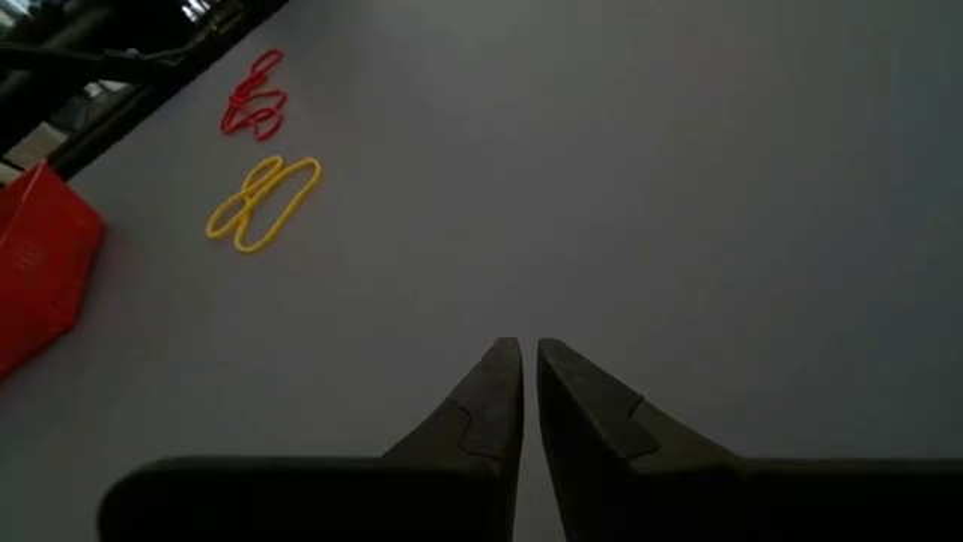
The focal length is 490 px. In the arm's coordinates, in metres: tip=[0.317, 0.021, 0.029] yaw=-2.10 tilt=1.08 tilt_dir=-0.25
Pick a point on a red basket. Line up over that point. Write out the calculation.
Red basket: pixel (51, 226)
Spot straight below the gripper: (590, 419)
Gap right in the image ~ -0.344 m
Gap up in the image ~ 0.178 m
Image right, in the arm's axes = (cos(yaw), sin(yaw)) = (cos(-2.10), sin(-2.10)) = (-0.505, -0.863)
Image up, in the arm's axes = (-sin(yaw), cos(yaw)) = (0.863, -0.505)
Move = gap right * image right + gap up * image up = -0.344 * (-0.505, -0.863) + 0.178 * (0.863, -0.505) = (0.327, 0.207) m
Goal = tip + move = (0.317, 0.021) + (0.327, 0.207) = (0.644, 0.228) m
Length of the move = sqrt(0.327**2 + 0.207**2) = 0.387 m
Lined up already (within 0.02 m)? 0.387 >= 0.02, so no
